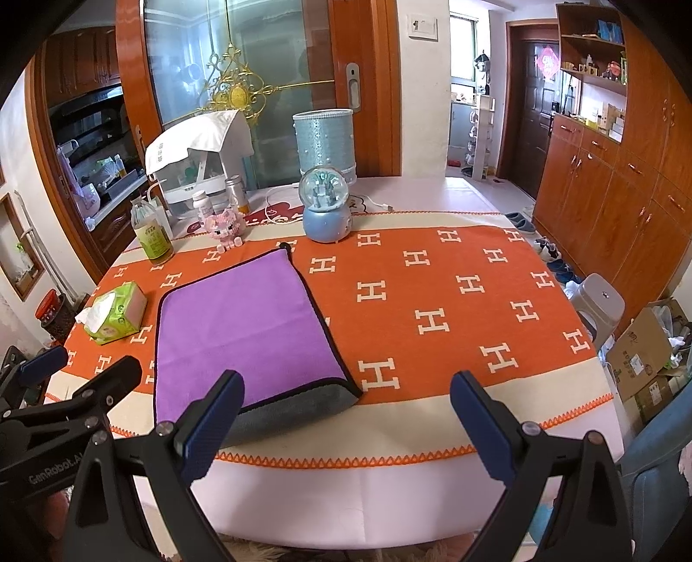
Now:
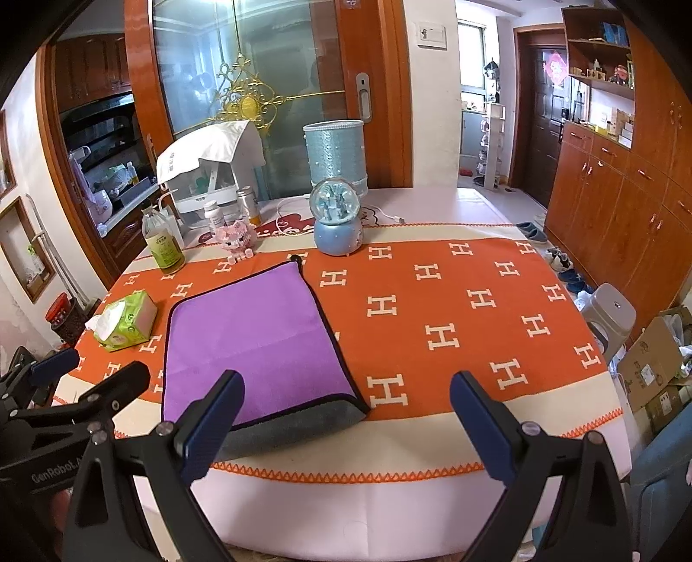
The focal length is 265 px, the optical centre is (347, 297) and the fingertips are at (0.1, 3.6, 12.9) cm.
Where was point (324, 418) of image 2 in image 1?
[316, 403]
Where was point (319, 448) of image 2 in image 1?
[312, 433]
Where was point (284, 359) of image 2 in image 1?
[275, 345]
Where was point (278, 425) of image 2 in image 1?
[270, 411]
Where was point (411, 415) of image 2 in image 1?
[403, 398]
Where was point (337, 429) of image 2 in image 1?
[329, 413]
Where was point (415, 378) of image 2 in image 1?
[406, 362]
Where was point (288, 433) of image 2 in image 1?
[281, 420]
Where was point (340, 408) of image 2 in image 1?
[332, 393]
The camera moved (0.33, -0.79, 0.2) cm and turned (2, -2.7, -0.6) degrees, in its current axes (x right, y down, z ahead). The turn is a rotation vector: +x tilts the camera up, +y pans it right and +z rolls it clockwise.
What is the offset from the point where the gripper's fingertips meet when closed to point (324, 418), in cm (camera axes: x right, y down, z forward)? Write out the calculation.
In image 1: (316, 403)
Lens distortion: small
Corrected for the turn = (316, 403) rotated by (-2, 2.7, 0.6) degrees = (327, 413)
Shift in y = 413 - 418 = -5 px, too small to triangulate
Depth by eye ≈ 28.0 cm
Right of the camera ≈ -2.6 cm
Down from the camera ≈ 13.8 cm
Offset = (right, down, depth) - fingertips = (-2.6, 13.8, 28.0) - (0.1, 3.6, 12.9) = (-2.7, 10.2, 15.1) cm
If I closed now, would that point be between the fingertips? no
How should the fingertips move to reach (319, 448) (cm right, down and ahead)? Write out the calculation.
In image 1: (312, 433)
Lens distortion: too large to triangulate
Depth by eye ≈ 27.2 cm
Right of the camera ≈ -3.2 cm
Down from the camera ≈ 17.6 cm
Offset = (right, down, depth) - fingertips = (-3.2, 17.6, 27.2) - (0.1, 3.6, 12.9) = (-3.3, 14.0, 14.3) cm
If I closed now, would that point be between the fingertips? no
